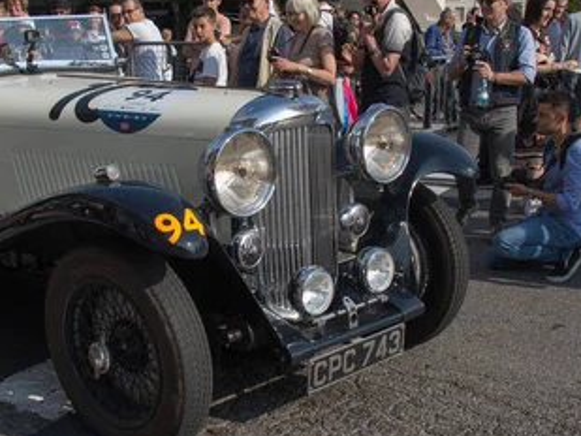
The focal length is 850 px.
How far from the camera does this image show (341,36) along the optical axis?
22.7ft

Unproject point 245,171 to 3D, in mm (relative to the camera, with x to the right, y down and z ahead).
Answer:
(-175, -177, 3269)

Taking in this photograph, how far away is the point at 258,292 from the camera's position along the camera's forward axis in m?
3.43

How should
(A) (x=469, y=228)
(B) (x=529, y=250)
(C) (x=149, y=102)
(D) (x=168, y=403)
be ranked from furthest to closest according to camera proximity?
(A) (x=469, y=228) → (B) (x=529, y=250) → (C) (x=149, y=102) → (D) (x=168, y=403)

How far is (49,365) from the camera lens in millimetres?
4129

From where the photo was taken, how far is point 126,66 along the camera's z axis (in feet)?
18.2

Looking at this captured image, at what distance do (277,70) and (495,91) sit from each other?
1722 millimetres

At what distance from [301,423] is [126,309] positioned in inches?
35.4

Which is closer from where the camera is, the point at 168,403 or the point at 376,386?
the point at 168,403

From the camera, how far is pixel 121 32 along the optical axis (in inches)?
316

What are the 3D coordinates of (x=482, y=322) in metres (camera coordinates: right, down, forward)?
(1.06, 0.58, 4.78)

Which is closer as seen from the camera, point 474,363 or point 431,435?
point 431,435

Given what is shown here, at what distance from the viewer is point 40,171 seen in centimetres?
395

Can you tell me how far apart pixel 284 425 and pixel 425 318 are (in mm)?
1005

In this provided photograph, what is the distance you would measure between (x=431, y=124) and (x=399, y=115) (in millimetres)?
9540

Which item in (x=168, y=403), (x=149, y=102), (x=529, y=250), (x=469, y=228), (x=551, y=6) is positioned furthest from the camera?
(x=551, y=6)

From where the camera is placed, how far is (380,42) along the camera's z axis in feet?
19.8

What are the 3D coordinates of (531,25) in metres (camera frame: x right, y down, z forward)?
(2.16, -1.73, 7.86)

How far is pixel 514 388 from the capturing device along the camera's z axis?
3.87 m

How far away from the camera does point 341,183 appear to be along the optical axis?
391cm

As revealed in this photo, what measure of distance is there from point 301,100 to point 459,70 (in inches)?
121

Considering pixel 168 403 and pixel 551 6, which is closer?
pixel 168 403

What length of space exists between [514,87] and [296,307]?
347 centimetres
